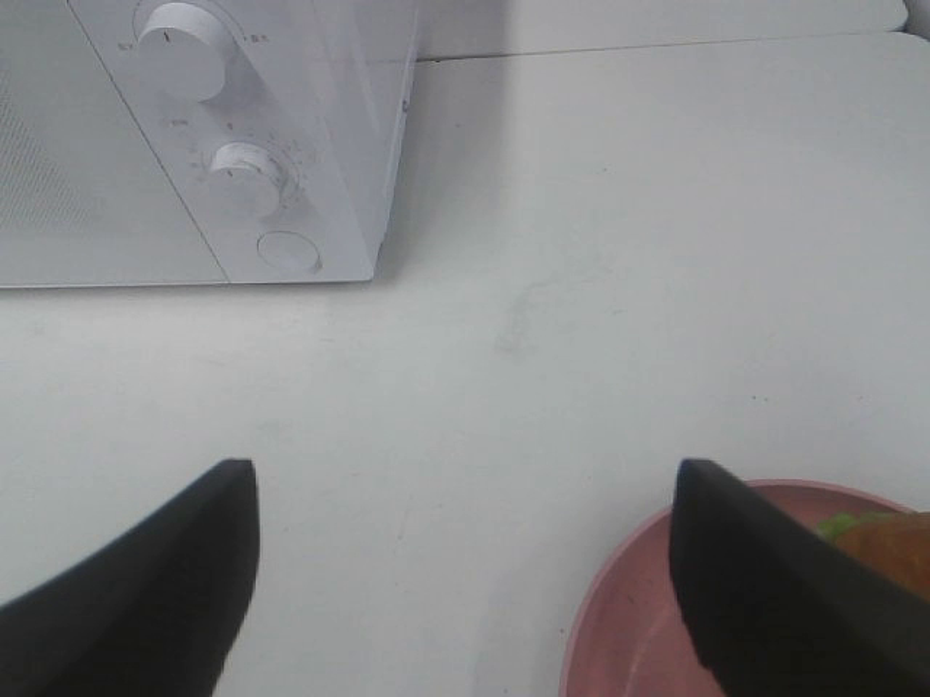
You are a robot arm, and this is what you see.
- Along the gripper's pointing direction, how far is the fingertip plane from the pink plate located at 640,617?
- 6.0 inches
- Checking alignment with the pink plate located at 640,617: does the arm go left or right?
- Right
